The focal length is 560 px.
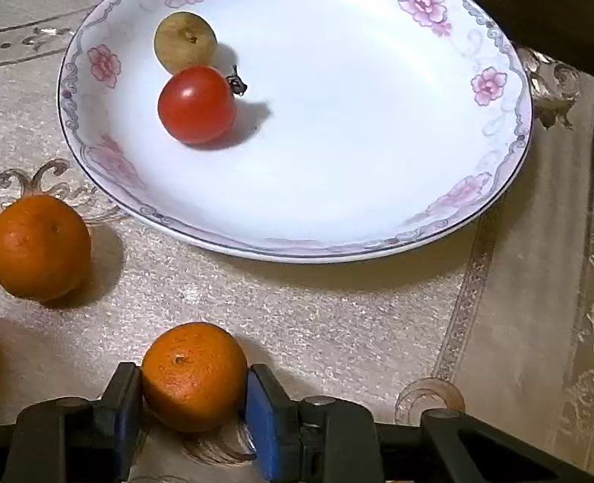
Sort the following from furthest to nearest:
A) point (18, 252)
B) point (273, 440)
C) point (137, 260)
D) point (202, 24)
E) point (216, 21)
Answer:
point (216, 21) > point (202, 24) > point (137, 260) > point (18, 252) > point (273, 440)

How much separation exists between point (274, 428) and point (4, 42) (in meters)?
0.25

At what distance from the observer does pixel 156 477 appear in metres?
0.15

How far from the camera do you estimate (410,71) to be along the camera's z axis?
9.34 inches

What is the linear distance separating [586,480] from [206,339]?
3.78 inches

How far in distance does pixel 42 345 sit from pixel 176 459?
0.194ft

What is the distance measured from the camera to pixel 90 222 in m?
0.20

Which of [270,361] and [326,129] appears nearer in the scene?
[270,361]

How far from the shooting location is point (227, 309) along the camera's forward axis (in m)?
0.18

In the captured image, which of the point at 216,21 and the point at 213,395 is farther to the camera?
the point at 216,21

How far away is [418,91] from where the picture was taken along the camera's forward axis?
231 millimetres

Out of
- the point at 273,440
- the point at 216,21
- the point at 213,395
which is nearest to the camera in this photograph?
the point at 273,440

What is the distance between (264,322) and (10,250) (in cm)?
8.5

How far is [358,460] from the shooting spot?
8.1cm

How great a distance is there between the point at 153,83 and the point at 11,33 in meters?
0.10

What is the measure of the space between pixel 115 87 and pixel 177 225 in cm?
8.5

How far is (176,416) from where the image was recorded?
133 mm

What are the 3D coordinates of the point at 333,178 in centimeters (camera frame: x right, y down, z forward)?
(1.4, -2.3, 20.6)

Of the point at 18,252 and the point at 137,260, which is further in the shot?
the point at 137,260

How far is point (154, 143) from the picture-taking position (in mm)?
206

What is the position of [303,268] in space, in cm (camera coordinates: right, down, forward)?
(0.2, 0.9, 19.3)

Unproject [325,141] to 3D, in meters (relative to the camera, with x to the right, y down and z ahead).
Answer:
(0.012, -0.038, 0.215)

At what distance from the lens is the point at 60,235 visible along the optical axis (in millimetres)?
164
